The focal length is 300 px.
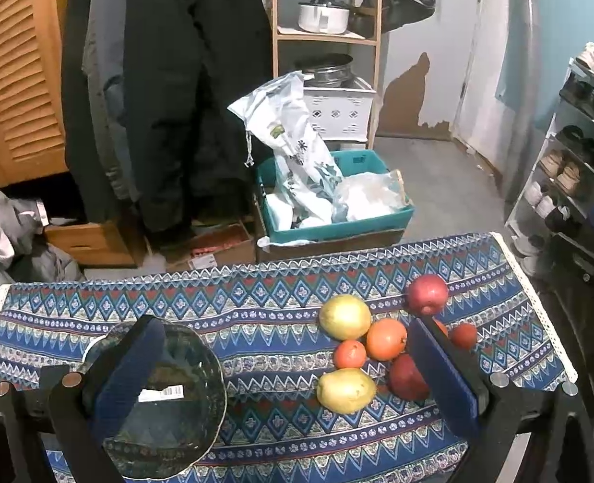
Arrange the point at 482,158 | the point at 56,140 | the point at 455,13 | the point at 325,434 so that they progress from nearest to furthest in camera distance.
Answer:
the point at 325,434 < the point at 56,140 < the point at 455,13 < the point at 482,158

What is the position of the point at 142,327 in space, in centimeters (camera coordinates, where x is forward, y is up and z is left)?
(9.0, -3.1, 5.4)

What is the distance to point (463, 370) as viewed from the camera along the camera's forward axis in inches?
2.86

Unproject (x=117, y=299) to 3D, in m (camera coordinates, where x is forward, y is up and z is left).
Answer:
(0.443, -0.105, 0.315)

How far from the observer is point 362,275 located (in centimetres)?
50.8

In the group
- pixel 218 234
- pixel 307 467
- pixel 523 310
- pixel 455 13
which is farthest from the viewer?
pixel 455 13

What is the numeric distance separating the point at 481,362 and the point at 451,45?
1.740m

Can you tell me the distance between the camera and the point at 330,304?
419 mm

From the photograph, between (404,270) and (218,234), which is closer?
(404,270)

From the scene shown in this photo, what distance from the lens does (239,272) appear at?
19.20 inches

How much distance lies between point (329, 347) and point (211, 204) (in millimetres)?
515

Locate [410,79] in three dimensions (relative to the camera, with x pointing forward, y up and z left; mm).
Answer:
(1468, 950, -689)

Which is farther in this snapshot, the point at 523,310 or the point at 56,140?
the point at 56,140

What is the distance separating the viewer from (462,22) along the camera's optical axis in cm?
117.0

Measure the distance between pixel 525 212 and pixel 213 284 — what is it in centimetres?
138.1

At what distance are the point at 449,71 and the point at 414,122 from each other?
42.8cm

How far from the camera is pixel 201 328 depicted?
1.431 feet

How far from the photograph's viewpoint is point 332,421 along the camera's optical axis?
34.5 cm

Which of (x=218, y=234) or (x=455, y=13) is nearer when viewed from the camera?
(x=218, y=234)

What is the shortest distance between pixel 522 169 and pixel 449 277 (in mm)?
1202

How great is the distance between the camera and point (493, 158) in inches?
59.61

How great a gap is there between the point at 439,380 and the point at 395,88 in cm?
179.8

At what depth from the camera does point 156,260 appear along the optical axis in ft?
3.166
